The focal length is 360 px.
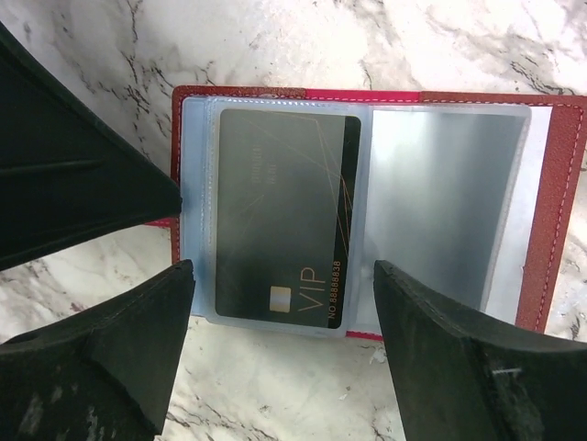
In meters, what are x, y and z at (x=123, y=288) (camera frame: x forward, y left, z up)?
(0.180, 0.087, -0.033)

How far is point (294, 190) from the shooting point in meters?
0.143

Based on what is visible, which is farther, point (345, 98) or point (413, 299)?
point (345, 98)

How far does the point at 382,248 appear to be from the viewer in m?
0.149

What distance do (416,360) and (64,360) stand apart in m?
0.083

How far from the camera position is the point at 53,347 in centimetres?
6.6

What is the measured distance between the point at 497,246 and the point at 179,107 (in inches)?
5.60

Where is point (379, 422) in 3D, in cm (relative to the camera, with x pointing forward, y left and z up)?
(16.6, -3.9, -9.3)

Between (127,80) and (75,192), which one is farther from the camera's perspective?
(127,80)

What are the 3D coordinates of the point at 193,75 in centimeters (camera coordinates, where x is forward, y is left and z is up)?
(15.3, 4.4, 6.3)

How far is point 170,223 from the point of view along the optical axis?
167mm

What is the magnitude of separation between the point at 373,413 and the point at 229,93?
0.158 meters

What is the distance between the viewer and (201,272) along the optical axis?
0.157 metres

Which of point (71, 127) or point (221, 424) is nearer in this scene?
point (71, 127)

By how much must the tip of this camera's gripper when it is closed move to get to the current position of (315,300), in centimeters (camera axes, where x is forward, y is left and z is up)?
(0.1, -1.4, -1.3)

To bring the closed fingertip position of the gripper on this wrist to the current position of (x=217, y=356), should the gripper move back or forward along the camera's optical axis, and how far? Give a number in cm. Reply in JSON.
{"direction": "forward", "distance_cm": 2.8}

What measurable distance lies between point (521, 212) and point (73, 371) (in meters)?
0.150

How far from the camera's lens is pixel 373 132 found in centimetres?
14.1

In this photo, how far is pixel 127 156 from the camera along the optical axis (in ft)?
0.406

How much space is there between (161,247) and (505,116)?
15.6 cm

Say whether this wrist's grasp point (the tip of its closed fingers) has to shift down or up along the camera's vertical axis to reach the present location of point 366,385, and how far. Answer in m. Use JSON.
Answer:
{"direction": "down", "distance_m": 0.055}

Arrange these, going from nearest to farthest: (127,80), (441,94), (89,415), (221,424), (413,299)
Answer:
(89,415), (413,299), (441,94), (127,80), (221,424)

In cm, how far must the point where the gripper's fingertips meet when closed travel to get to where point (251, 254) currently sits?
1.4

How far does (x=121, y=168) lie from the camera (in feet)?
0.403

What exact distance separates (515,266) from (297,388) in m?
0.110

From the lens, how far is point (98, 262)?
0.592ft

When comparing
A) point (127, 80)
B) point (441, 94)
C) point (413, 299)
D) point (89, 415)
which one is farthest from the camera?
point (127, 80)
